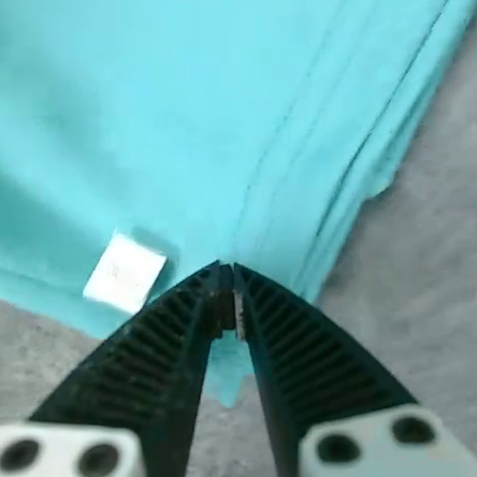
(1) Ignore everything else; how wide is the small white label?
Solution: 1.8 cm, roughly.
(2) Camera-to-small white label range?
Solution: It's roughly 14.7 cm from the lens.
